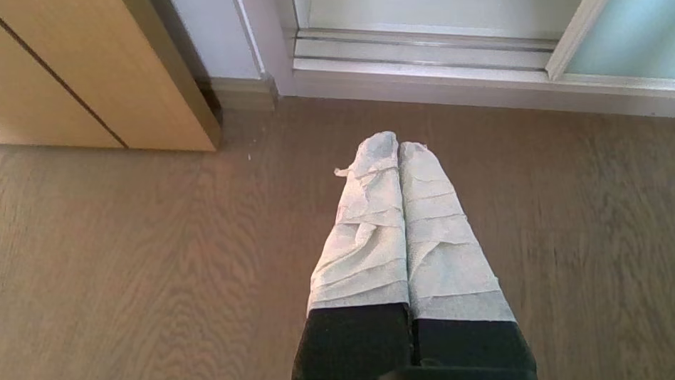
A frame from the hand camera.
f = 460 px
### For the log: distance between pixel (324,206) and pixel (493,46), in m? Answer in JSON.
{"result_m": 0.407}

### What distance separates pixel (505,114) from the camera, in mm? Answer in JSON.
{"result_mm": 831}

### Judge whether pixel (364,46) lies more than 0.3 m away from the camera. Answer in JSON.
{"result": true}

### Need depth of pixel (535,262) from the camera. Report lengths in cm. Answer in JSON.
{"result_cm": 72.5}

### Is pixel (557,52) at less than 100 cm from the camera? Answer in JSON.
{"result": true}

